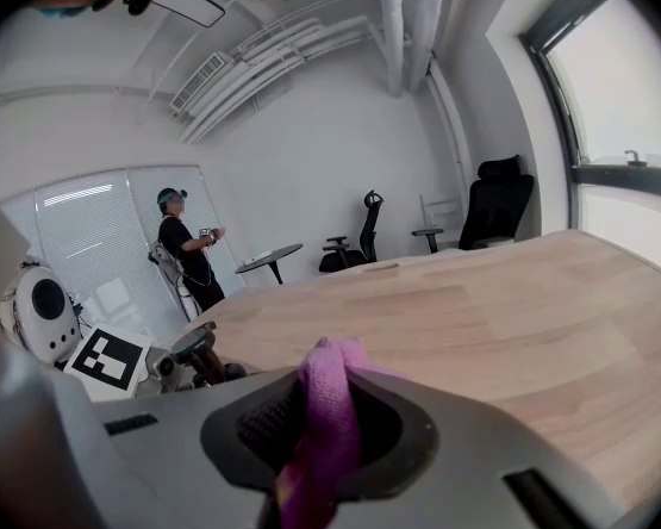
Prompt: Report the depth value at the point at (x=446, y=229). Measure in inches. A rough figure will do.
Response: 68

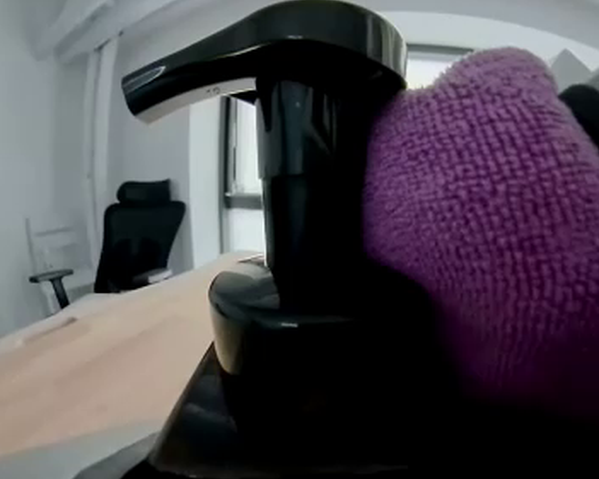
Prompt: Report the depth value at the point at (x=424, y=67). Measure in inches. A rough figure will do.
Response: 46

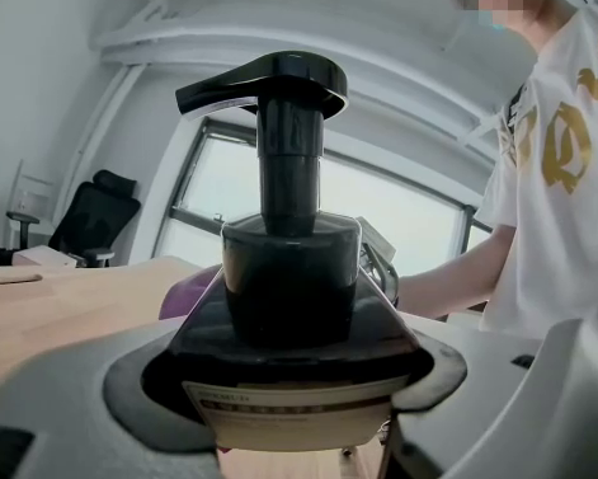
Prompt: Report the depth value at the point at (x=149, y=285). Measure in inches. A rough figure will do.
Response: 19

